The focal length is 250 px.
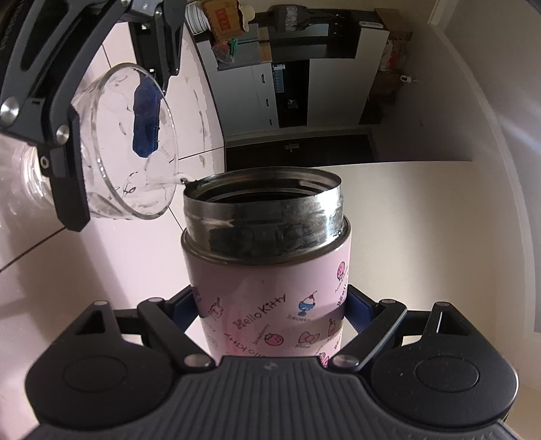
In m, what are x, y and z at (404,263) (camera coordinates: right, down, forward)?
(0.788, 0.211, 1.348)

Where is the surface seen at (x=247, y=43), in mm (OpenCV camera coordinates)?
(-225, -1692, 1854)

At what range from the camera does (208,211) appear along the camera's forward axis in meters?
0.080

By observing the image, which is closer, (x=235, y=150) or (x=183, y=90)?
(x=183, y=90)

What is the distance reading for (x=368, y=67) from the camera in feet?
6.322

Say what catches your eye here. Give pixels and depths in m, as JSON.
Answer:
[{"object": "pink bottle", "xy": [267, 291], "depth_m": 0.081}]

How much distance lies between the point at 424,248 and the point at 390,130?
1.898 m

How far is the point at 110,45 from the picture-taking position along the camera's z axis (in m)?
0.173

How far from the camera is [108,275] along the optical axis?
0.186 m

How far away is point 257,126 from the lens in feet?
9.332

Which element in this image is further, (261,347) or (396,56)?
(396,56)

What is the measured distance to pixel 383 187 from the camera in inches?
56.23

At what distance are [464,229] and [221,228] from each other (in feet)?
5.906

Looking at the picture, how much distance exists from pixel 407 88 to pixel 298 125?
142.9 cm

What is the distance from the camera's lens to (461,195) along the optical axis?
1.361 metres

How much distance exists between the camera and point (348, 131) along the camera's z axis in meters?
2.957

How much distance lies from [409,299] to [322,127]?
7.762ft

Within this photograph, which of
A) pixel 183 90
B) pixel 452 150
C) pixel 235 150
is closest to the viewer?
pixel 183 90
